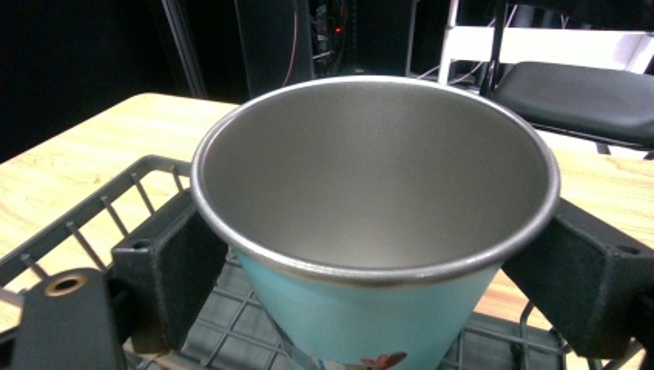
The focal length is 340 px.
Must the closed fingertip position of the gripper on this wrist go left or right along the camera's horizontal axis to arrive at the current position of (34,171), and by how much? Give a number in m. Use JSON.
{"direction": "left", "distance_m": 0.331}

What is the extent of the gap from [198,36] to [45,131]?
2.124 ft

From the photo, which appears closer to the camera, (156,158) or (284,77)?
(156,158)

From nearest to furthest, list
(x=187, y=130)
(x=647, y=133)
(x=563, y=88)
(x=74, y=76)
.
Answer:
(x=187, y=130) < (x=647, y=133) < (x=563, y=88) < (x=74, y=76)

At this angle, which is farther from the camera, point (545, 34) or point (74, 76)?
point (545, 34)

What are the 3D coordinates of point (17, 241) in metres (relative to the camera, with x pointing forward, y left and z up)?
(0.283, 0.262, -0.047)

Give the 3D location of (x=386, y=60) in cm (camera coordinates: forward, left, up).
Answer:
(175.4, -31.9, 65.7)

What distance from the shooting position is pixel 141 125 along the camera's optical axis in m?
0.442

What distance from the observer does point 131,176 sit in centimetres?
18.2

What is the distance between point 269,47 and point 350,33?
0.763m

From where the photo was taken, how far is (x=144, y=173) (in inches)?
7.54

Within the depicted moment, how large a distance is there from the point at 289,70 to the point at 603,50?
125.3 cm

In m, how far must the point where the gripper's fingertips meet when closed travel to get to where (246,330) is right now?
0.114

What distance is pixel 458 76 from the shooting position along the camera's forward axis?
188.4 centimetres

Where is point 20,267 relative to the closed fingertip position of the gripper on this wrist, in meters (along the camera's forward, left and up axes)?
(0.025, 0.135, -0.026)

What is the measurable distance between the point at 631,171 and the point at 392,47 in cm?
149.7

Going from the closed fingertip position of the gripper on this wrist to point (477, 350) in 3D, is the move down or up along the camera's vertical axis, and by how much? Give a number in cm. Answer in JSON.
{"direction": "down", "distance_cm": 7.1}

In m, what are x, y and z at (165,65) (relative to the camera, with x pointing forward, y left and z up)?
(1.362, 0.654, 0.493)

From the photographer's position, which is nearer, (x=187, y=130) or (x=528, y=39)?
(x=187, y=130)

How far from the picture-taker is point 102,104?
3.786ft

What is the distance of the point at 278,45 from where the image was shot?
4.445 feet

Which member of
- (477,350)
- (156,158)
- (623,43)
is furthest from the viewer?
(623,43)

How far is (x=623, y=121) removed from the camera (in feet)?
2.319

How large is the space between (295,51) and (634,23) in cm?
107.0

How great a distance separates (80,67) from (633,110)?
1520mm

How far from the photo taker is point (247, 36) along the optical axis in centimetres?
129.1

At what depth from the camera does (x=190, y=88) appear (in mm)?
1380
